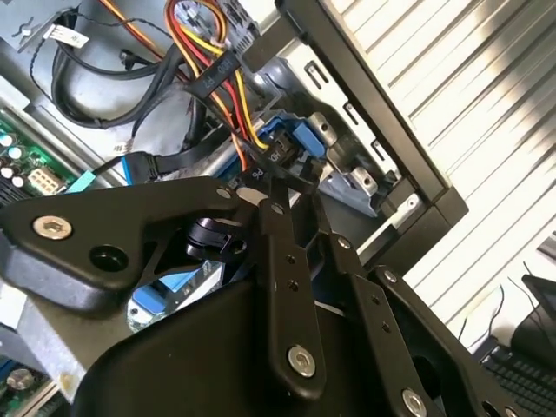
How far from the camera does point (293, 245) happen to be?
9.6 cm

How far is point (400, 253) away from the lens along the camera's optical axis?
0.173 m

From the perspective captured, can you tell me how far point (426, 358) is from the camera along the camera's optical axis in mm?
93

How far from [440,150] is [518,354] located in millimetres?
475

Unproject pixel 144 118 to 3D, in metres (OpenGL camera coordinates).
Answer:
(-0.106, 0.071, -0.273)

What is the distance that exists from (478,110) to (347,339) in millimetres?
370

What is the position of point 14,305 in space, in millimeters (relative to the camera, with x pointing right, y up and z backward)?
(-50, -18, -64)

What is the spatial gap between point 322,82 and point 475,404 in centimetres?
12.3

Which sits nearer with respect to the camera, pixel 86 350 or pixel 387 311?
pixel 86 350

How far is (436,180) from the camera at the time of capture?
0.553ft

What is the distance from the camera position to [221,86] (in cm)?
15.8

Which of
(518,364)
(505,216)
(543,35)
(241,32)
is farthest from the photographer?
(518,364)

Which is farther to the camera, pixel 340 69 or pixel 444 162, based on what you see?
pixel 444 162

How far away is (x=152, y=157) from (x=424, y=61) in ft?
0.909

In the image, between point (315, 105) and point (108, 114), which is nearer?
point (315, 105)

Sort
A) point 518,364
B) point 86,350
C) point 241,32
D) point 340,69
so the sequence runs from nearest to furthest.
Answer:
point 86,350 → point 340,69 → point 241,32 → point 518,364

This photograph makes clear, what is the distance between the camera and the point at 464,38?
0.341 m

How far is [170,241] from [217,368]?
0.163 ft

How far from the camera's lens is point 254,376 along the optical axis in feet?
0.211

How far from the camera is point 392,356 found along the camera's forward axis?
73 millimetres

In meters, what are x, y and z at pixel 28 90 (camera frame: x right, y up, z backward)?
(-0.189, 0.089, -0.258)

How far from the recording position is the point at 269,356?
0.061 meters
